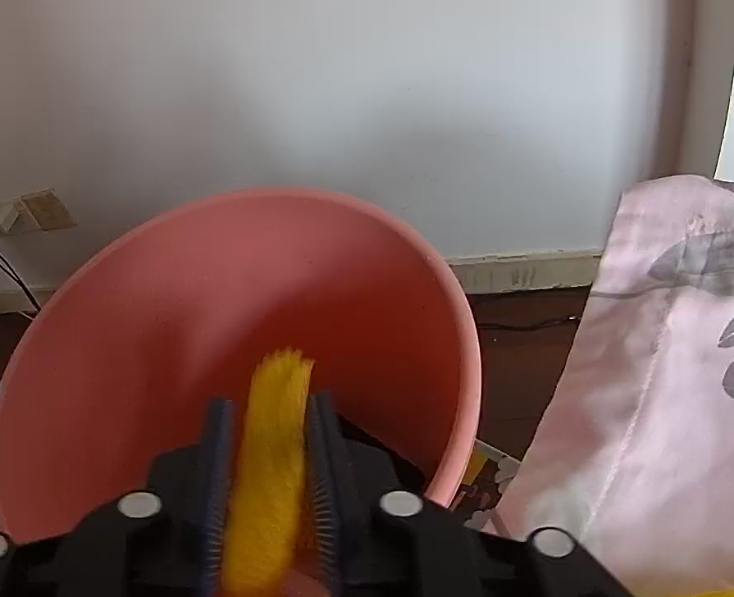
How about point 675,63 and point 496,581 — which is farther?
point 675,63

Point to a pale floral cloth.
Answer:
[717,395]

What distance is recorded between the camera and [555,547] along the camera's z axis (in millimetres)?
74

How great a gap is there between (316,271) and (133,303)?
0.360 feet

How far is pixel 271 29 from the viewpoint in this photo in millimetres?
532

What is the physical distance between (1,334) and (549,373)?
1.211 meters

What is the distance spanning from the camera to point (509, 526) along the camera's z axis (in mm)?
161

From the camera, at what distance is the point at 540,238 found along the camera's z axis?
76.3 cm

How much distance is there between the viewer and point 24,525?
16.3 cm

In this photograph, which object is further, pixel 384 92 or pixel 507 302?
pixel 507 302

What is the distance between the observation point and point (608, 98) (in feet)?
1.848

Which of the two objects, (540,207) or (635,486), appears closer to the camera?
(635,486)

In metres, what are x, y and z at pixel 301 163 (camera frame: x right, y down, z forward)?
(-0.089, -0.190, 0.689)

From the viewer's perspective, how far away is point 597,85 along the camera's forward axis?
1.812 feet

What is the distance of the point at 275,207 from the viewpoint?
25.9 centimetres

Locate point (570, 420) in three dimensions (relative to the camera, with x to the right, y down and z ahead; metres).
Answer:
(0.082, 0.047, 0.185)

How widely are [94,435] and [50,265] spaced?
825mm

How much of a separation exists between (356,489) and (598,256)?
31.15 inches
